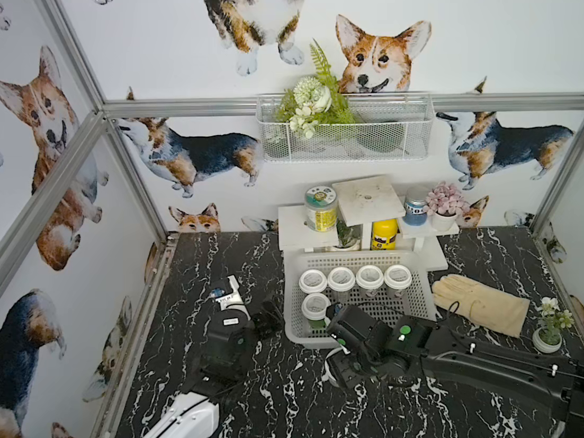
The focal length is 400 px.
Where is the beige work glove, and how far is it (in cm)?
(470, 296), 107.7 cm
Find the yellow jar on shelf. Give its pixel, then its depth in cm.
(384, 234), 109.9 cm
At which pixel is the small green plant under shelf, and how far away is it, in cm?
(347, 235), 112.4 cm
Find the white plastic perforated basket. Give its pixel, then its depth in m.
(419, 303), 0.987 m
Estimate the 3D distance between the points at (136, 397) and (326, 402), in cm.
43.5
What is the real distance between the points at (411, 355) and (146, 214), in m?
0.948
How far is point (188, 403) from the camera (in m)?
0.566
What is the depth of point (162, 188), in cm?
113.7
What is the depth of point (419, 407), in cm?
88.9
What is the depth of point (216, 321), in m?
0.631
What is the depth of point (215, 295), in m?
0.695
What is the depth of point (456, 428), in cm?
85.8
